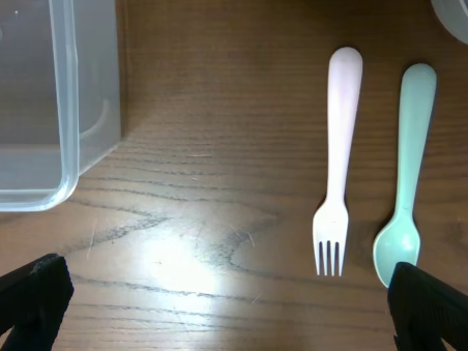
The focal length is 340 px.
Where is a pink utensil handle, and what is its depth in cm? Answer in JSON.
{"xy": [346, 62], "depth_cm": 22.0}
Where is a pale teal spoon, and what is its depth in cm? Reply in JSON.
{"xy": [397, 246], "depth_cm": 24.5}
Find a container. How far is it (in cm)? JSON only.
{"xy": [7, 72], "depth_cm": 23.5}
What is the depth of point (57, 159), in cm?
24.7
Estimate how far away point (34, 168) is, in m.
0.250
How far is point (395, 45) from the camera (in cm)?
22.2
